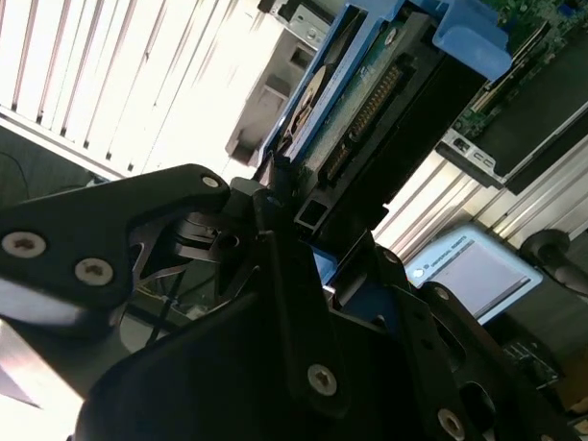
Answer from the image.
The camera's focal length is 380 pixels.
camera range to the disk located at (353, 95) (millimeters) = 125
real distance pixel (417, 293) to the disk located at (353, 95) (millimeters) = 68
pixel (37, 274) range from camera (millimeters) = 63
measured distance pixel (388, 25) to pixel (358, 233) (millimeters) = 69
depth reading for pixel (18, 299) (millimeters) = 62
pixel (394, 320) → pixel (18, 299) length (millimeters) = 80
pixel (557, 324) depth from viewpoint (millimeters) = 2009
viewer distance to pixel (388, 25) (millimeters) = 124
